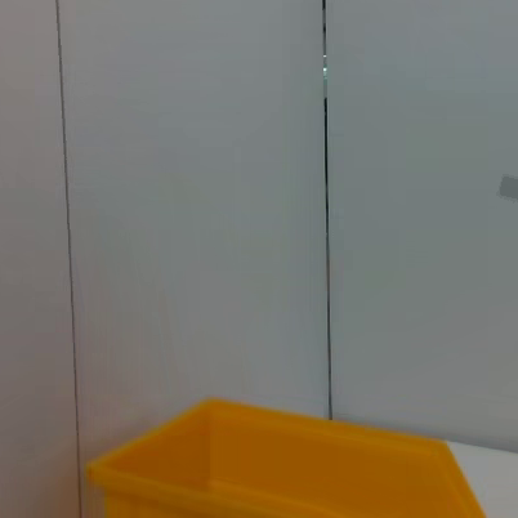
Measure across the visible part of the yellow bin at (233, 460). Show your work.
True span ≈ 22.4 cm
Opposite edges: (98, 459), (454, 459)
Span in pixels = 454 − 98 = 356 px
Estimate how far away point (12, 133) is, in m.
0.48
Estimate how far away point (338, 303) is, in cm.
87.5
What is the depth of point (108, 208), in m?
0.56
